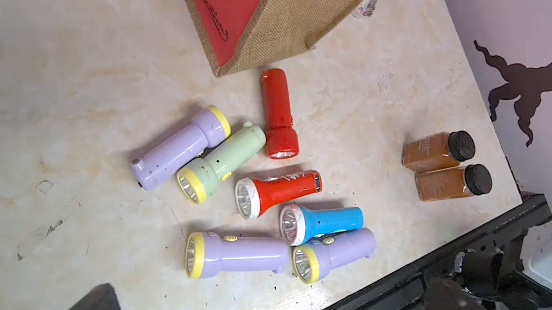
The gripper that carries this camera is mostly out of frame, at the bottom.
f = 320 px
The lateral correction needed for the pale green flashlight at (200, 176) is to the left.
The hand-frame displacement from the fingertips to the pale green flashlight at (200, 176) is 7.9 cm to the left, 13.0 cm down and 24.2 cm forward.
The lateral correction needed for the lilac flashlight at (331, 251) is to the right.
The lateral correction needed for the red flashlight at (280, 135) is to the right.
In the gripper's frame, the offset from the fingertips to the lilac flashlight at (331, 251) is 8.1 cm to the right, 24.2 cm down and 24.4 cm forward.
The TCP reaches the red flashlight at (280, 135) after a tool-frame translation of 1.5 cm to the right, 12.2 cm down and 32.0 cm forward.
